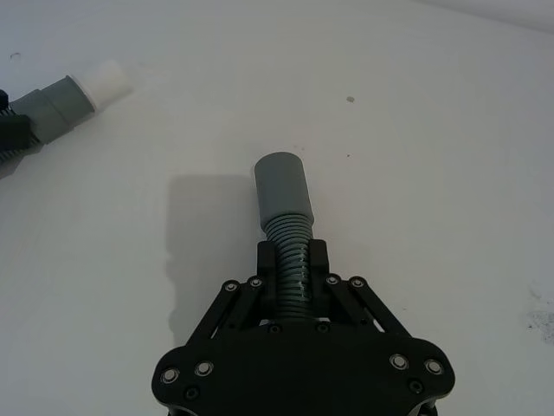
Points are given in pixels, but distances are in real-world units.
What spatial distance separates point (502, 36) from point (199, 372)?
0.380 m

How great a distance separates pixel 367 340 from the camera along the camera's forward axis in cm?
11.1

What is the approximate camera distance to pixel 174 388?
0.097m

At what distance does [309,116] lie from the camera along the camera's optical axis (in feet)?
0.823

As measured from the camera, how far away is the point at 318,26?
0.308 meters

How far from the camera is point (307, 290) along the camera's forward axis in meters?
0.157

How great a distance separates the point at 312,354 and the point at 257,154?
0.152m

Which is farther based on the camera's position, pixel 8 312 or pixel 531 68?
pixel 531 68

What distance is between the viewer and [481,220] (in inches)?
8.59

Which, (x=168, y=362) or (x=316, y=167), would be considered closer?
(x=168, y=362)

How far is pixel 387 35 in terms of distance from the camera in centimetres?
30.7

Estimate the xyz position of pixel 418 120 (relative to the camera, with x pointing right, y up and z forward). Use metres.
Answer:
(0.106, 0.066, 0.256)

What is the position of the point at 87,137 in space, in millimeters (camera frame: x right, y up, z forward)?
(-129, 48, 228)

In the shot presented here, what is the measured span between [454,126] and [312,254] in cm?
17.0

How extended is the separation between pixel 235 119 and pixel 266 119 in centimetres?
2.2

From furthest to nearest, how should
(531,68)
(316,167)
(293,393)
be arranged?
(531,68) → (316,167) → (293,393)

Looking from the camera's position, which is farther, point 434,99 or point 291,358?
point 434,99

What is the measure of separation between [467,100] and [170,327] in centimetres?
27.2

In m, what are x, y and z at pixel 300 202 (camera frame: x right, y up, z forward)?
(0.012, 0.003, 0.180)

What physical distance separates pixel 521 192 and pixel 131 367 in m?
0.261

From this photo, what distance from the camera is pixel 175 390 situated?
0.317 ft

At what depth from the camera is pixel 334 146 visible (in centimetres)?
23.9

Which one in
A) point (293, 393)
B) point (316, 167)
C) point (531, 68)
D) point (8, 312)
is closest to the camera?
point (293, 393)
